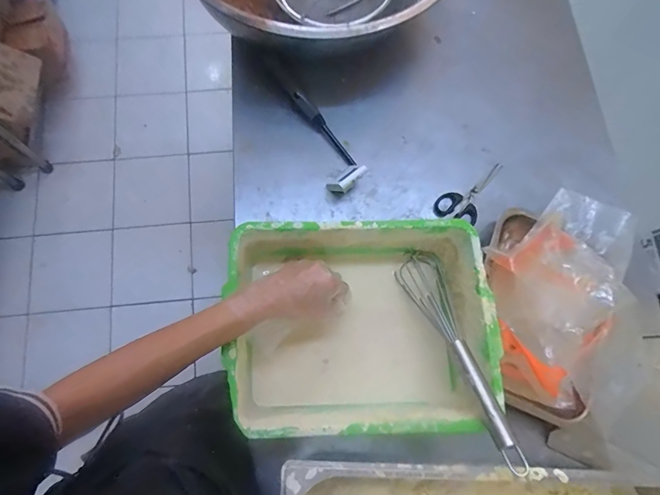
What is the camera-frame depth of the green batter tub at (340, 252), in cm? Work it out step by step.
Edge pixels: (222, 349), (502, 349)
Actual span parallel to the image plane ≈ 39.8 cm
Span in pixels = 502 − 222 = 280 px
Focal length ≈ 390 px
Depth = focal length × actual span / span in pixels = 390 × 39.8 / 280 = 55.4 cm
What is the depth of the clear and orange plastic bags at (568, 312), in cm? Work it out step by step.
Edge pixels: (561, 188), (561, 410)
Actual span parallel to the image plane ≈ 33.6 cm
Span in pixels = 410 − 188 = 222 px
Depth = focal length × actual span / span in pixels = 390 × 33.6 / 222 = 59.0 cm
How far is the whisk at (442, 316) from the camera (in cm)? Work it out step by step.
Edge pixels: (405, 261), (529, 470)
Actual span parallel to the image plane ≈ 33.2 cm
Span in pixels = √((529 − 405)² + (470 − 261)²) = 243 px
Depth = focal length × actual span / span in pixels = 390 × 33.2 / 243 = 53.3 cm
